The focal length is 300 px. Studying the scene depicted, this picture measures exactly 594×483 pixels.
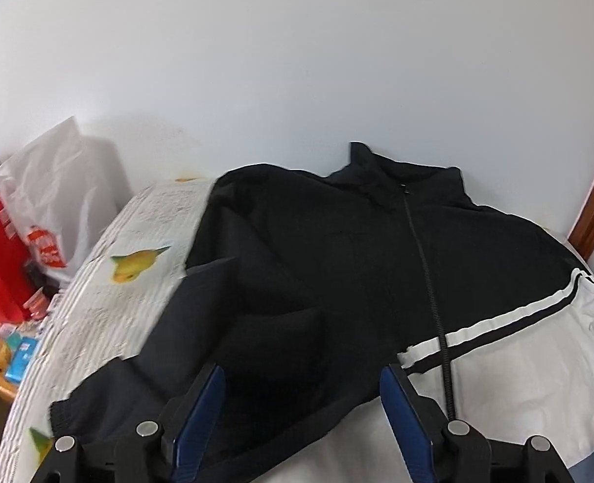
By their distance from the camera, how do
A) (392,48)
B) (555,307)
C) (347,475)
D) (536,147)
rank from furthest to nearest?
(536,147) > (392,48) > (555,307) > (347,475)

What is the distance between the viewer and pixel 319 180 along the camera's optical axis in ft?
1.462

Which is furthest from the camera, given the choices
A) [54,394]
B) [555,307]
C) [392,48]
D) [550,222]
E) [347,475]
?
[550,222]

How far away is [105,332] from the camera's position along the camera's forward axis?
0.246 metres

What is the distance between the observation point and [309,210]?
1.261 feet

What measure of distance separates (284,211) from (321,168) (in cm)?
14.9

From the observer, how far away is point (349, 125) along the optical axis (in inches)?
17.39

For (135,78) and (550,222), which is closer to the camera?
(135,78)

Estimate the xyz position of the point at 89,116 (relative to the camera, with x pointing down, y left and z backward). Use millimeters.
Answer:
(-243, 369, -419)

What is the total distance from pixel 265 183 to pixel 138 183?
270 millimetres

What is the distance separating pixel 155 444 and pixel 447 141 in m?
0.526

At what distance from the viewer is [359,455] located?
0.164 meters

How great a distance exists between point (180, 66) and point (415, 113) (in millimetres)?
368

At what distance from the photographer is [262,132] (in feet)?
1.490

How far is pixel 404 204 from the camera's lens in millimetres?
439

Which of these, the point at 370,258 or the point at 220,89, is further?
the point at 220,89

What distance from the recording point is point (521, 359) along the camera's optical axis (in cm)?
23.3

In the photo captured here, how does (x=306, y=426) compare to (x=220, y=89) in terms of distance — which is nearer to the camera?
(x=306, y=426)

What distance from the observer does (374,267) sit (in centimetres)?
31.9

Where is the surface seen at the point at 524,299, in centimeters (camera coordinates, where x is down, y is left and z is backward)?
(6.1, -29.0, -30.0)

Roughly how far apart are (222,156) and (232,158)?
1.8cm

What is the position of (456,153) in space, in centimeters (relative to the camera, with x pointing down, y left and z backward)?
(-16.0, -26.8, -45.0)

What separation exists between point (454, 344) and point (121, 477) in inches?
11.26
